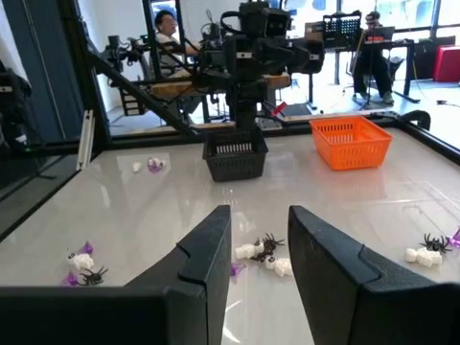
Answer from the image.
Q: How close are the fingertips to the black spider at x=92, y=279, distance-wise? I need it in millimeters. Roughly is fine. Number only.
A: 312
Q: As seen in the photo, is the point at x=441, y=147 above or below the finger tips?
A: above
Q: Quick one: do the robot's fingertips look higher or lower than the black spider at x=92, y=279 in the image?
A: higher
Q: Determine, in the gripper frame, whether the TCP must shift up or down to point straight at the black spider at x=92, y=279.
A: down
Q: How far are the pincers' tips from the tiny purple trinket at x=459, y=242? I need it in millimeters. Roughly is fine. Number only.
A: 348
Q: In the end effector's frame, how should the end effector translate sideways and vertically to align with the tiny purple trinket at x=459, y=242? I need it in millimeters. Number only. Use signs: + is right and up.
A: 241, -143
